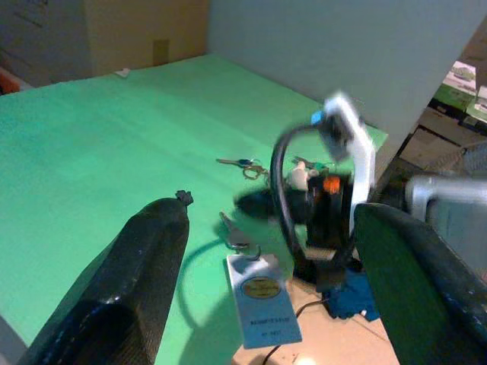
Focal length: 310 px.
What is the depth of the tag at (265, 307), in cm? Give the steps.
Real size ≈ 7.3 cm
Endpoints: (256, 260), (273, 345)
Size in the image = sqrt((273 - 256)^2 + (345 - 260)^2) = 87 px
Distance from the camera = focal length * real size / size in the image = 310 * 7.3 / 87 = 26.0 cm
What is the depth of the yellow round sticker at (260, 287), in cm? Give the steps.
Real size ≈ 3.4 cm
Endpoints: (242, 287), (279, 287)
Size in the image = 279 - 242 = 37 px
Distance from the camera = focal length * real size / size in the image = 310 * 3.4 / 37 = 28.5 cm
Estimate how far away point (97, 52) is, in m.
0.516
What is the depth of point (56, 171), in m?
0.331
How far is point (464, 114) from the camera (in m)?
0.970
